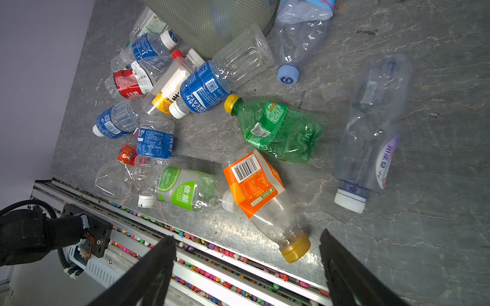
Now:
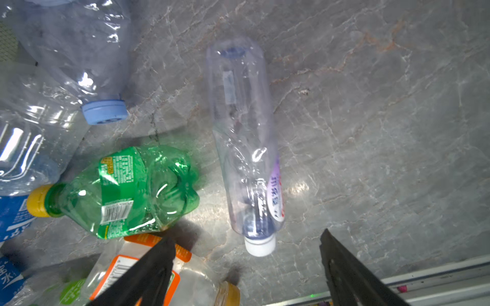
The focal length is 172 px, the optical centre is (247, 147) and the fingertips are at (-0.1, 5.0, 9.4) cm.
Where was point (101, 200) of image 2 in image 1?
[258, 119]
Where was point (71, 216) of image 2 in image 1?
[239, 118]
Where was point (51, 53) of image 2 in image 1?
[285, 39]
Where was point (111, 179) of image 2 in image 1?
[268, 114]
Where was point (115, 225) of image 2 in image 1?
[256, 137]
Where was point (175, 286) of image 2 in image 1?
[269, 198]
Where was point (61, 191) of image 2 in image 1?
[242, 103]
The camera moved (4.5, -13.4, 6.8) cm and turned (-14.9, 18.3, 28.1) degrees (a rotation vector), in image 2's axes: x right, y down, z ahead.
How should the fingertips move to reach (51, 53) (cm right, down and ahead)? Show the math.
Same point in image 1: (285, 39)
Lens distortion: small, but non-square pixels can throw off triangulation
Depth ≈ 13.9 cm
Right of the camera ≈ -15.9 cm
Down from the camera ≈ -7.1 cm
From the fingertips = (right, down, depth) − fingertips = (-15.9, -7.1, 13.9) − (-0.1, 5.0, 9.4) = (-15.8, -12.1, 4.5) cm
Between the fingers? no
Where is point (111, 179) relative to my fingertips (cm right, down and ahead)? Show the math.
Same point in image 1: (268, 114)
Lens distortion: small
Without the rotation = (268, 114) rotated by (14.9, -18.3, -28.1) degrees = (181, 71)
Parallax in y = 71 − 179 = -108 px
Pixels from centre = 71 − 147 = -76 px
Depth = (focal length × move down − pixels from centre × move ahead) / parallax = (172 × (-13.4) − (-76) × 6.8) / (-108) = (-2304.8 − (-516.8)) / (-108) = -1788 / (-108) = 16.6 cm
Right of the camera ≈ -13.2 cm
Down from the camera ≈ 2.9 cm
From the fingertips = (right, down, depth) − fingertips = (-13.2, 2.9, 16.6) − (-0.1, 5.0, 9.4) = (-13.1, -2.1, 7.2) cm
Between the fingers? no
